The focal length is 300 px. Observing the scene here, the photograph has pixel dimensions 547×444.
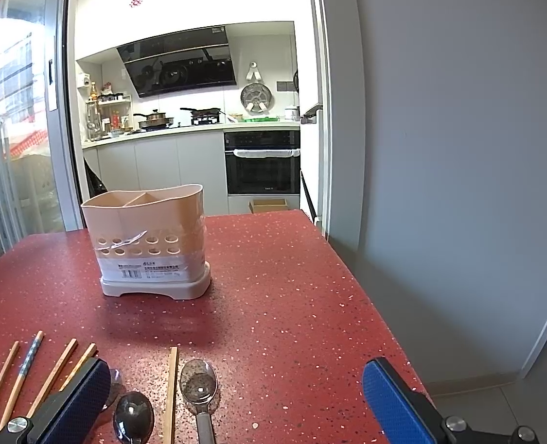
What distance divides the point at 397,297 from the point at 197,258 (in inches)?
19.40

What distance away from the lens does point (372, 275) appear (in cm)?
62.6

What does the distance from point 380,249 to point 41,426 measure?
0.629m

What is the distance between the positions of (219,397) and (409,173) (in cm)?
52.5

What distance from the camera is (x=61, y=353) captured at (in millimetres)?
239

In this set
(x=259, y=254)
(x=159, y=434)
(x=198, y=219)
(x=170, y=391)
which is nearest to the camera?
(x=159, y=434)

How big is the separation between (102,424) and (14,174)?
920 mm

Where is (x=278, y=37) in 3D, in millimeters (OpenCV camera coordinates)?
(91, -1562, 2175)

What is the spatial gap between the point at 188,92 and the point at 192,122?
15.43 inches

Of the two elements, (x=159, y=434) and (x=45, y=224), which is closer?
(x=159, y=434)

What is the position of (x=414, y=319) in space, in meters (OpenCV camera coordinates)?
(0.356, 0.225, 0.657)

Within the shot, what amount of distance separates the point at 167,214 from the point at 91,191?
0.888 meters

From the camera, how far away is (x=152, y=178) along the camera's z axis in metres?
2.090

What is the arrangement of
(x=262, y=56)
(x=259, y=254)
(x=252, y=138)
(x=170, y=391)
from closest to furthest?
1. (x=170, y=391)
2. (x=259, y=254)
3. (x=252, y=138)
4. (x=262, y=56)

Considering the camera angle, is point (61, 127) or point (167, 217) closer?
point (167, 217)

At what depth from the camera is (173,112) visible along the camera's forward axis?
2343mm

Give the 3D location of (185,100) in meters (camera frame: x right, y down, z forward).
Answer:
(-0.712, -1.070, 2.359)

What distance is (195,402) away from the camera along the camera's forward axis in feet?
0.666

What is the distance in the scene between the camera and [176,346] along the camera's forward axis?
0.271m

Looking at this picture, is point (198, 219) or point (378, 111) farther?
point (378, 111)

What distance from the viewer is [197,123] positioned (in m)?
2.172

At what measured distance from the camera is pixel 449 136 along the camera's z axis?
0.516 meters

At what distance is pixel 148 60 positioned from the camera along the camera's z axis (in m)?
2.210
